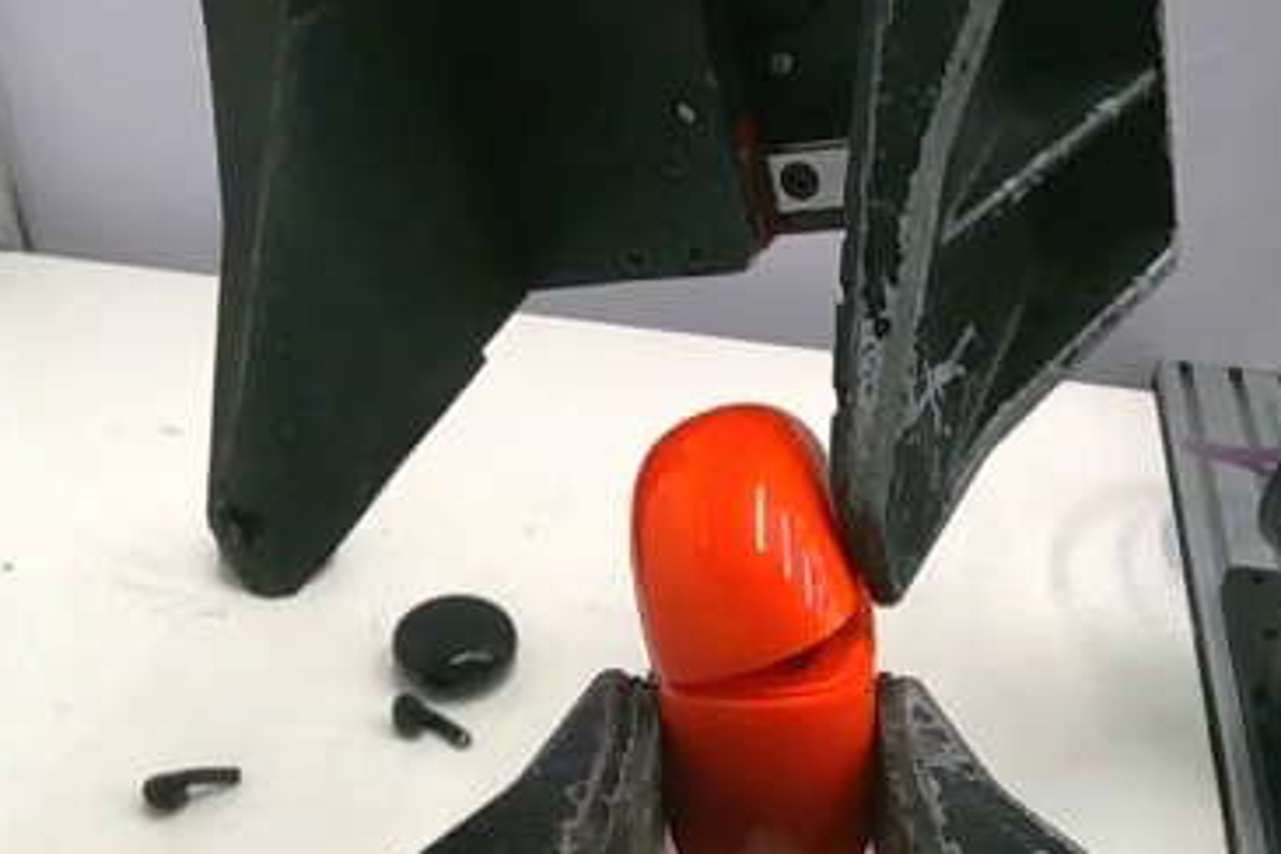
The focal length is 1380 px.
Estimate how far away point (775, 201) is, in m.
0.205
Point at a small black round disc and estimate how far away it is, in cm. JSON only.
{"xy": [449, 642], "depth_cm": 54.2}
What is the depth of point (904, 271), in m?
0.130
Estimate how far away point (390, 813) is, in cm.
49.2
